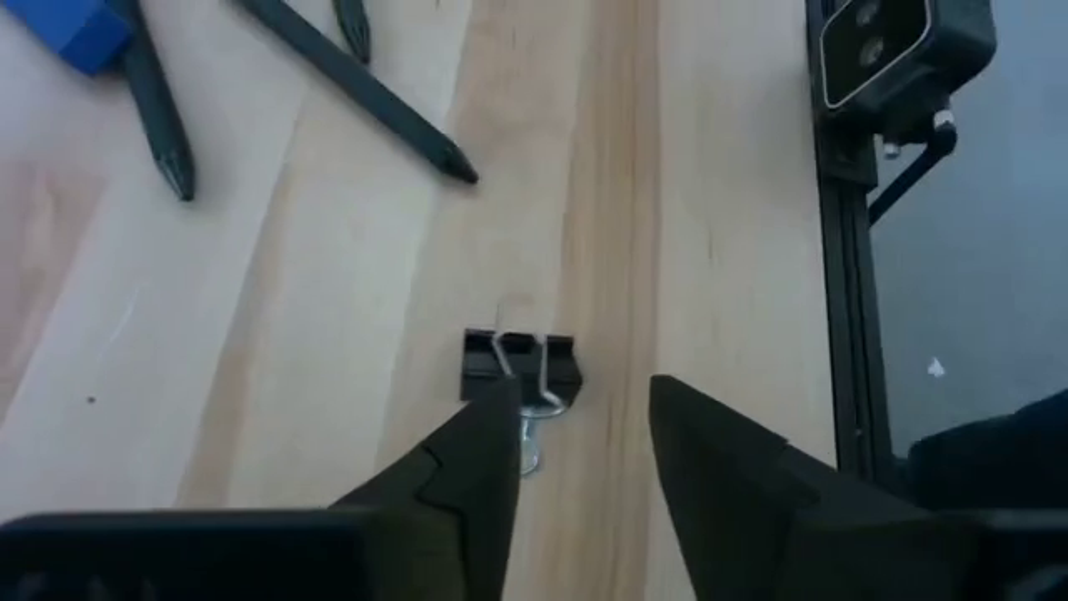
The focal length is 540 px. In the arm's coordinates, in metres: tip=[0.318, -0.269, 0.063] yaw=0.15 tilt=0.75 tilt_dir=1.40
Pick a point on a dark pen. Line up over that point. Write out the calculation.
Dark pen: pixel (142, 69)
Spot straight below the gripper: (516, 435)
Offset right in the picture ≈ -0.122 m
Offset up in the picture ≈ 0.105 m
Picture right, in the arm's axes = (cos(yaw), sin(yaw)) = (cos(0.15), sin(0.15)) = (0.989, 0.149)
Picture up, in the arm's axes = (-sin(yaw), cos(yaw)) = (-0.149, 0.989)
Move = offset right × picture right + offset up × picture up = -0.122 × (0.989, 0.149) + 0.105 × (-0.149, 0.989) = (-0.136, 0.086) m
Target = tip + move = (0.318, -0.269) + (-0.136, 0.086) = (0.182, -0.183) m
Length of the move = √((-0.136)² + 0.086²) = 0.161 m
Lined up before the move (within 0.02 m)? 0.161 ≥ 0.02, so no
